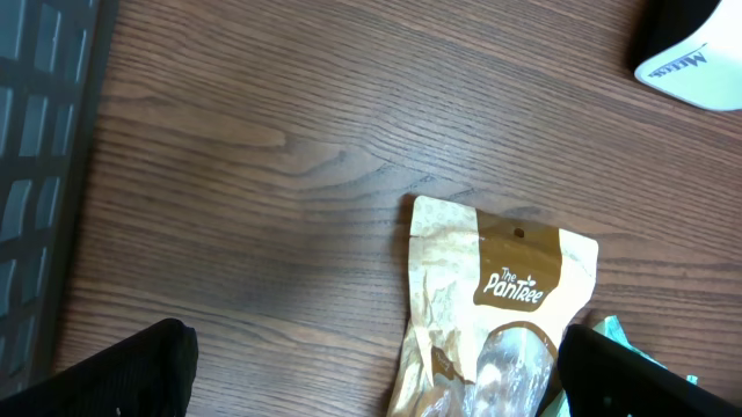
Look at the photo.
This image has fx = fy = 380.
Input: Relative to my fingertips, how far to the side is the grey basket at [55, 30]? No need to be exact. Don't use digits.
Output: one hundred thirty-four millimetres left
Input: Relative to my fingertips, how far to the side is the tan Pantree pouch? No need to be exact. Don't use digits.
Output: eighty-two millimetres right
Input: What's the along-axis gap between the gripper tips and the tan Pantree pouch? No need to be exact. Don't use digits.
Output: one hundred twenty-three millimetres
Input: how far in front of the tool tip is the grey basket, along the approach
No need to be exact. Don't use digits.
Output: one hundred five millimetres
